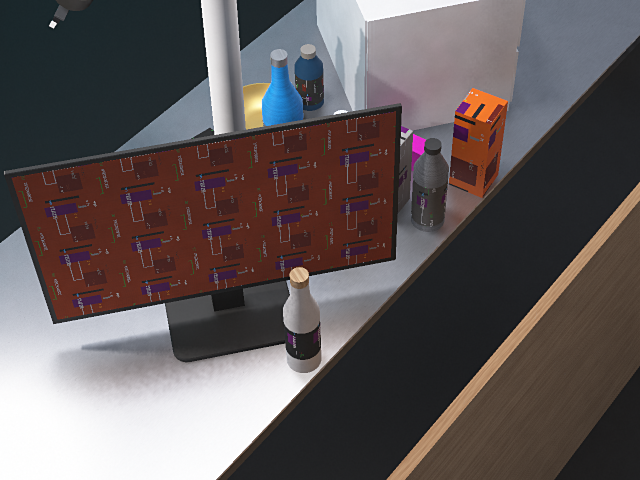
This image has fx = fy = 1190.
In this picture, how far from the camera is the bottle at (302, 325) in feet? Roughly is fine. 6 feet.
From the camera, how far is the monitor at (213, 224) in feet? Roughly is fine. 6 feet.
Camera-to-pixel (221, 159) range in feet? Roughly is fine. 6 feet.
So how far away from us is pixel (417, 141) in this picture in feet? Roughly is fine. 8 feet.
